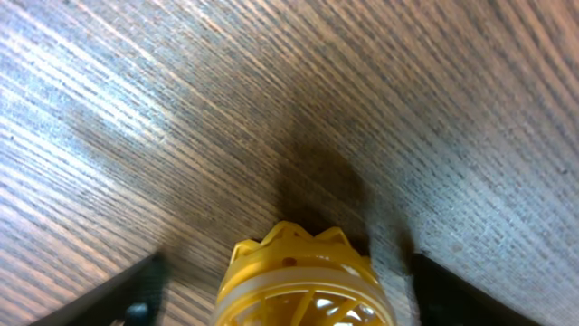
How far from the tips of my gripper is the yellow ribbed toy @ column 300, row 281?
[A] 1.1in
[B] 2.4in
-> A
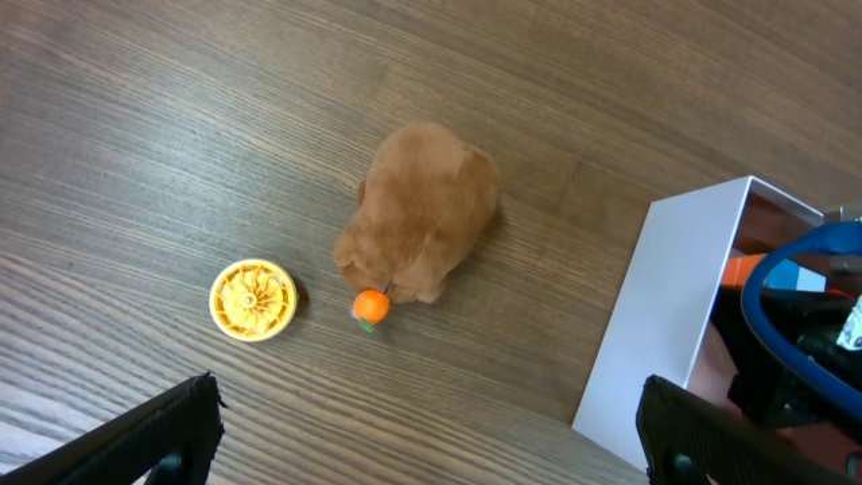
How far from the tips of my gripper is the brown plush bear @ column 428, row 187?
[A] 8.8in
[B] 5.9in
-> B
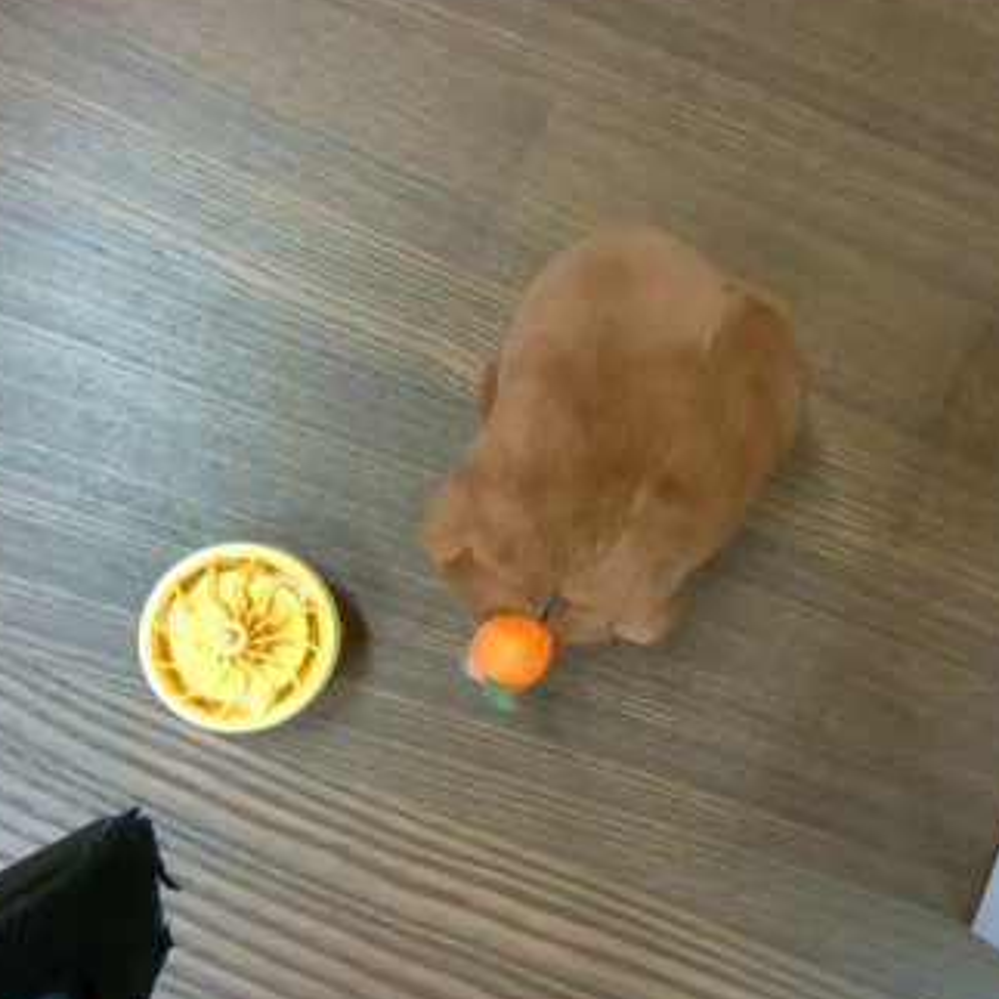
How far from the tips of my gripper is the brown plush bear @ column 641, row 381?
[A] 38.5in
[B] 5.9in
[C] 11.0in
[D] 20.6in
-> B
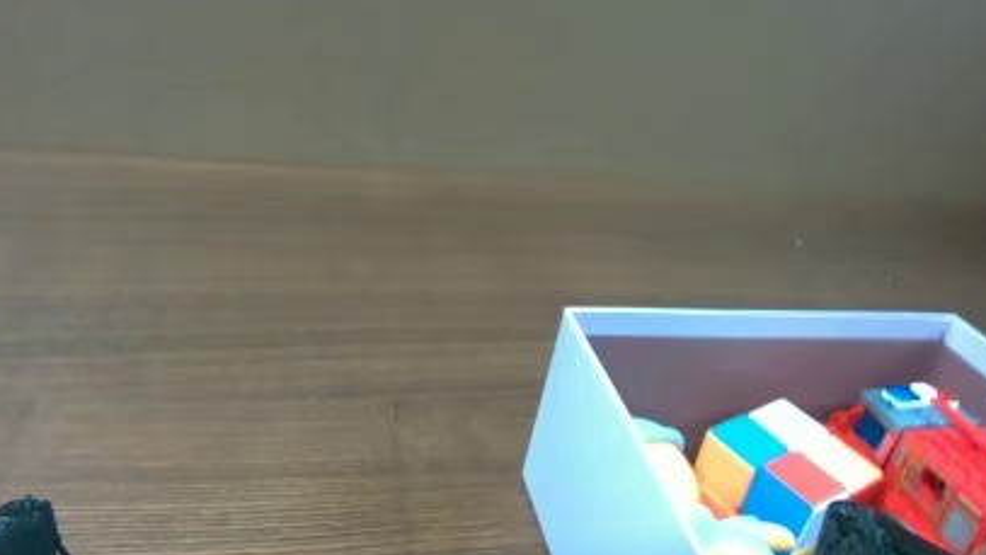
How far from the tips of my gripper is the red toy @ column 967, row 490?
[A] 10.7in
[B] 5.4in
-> A
